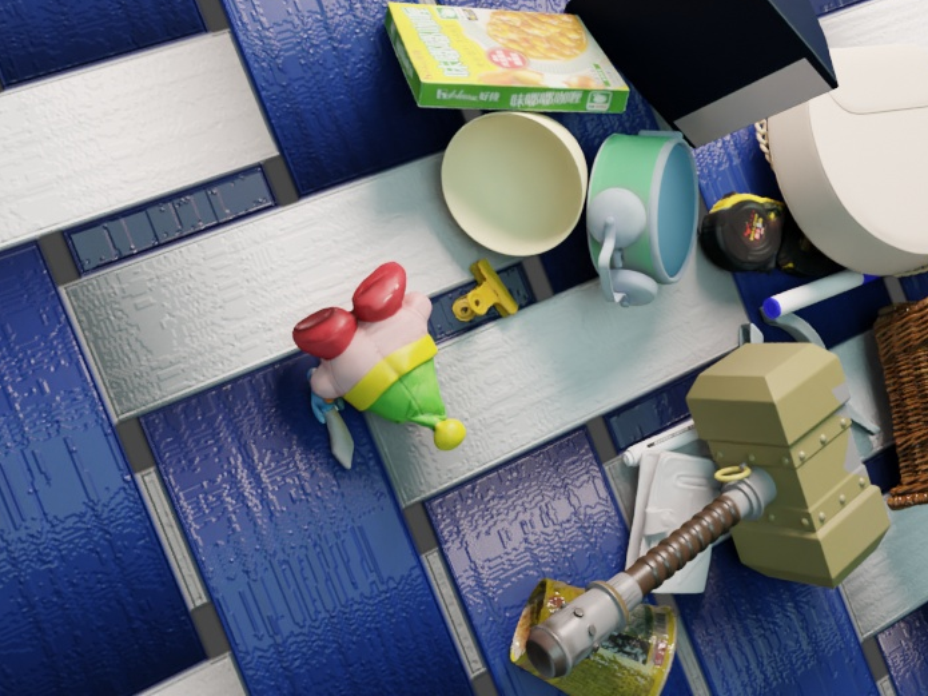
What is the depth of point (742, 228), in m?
1.067
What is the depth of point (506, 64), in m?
0.967
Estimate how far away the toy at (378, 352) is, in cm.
92.1
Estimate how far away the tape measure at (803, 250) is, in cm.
111.5
